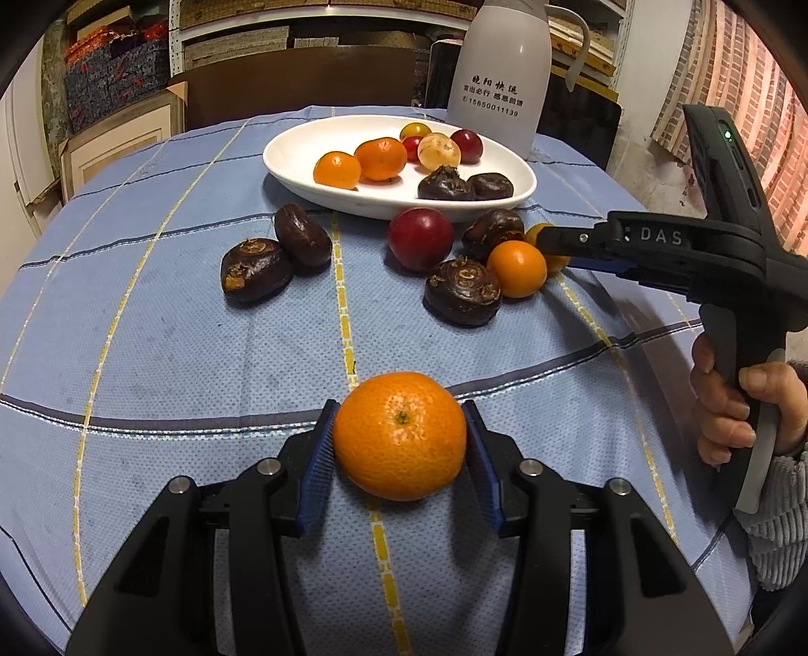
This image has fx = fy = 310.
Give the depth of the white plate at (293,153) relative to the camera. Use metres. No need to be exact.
Its depth is about 0.26 m.
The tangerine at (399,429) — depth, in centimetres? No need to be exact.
The camera is 9 cm from the tangerine at (399,429).
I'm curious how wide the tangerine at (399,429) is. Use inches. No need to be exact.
I'd estimate 2 in.
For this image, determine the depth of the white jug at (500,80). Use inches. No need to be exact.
About 11 in.
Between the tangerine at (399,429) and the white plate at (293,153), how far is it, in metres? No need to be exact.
Straight line: 0.29 m.
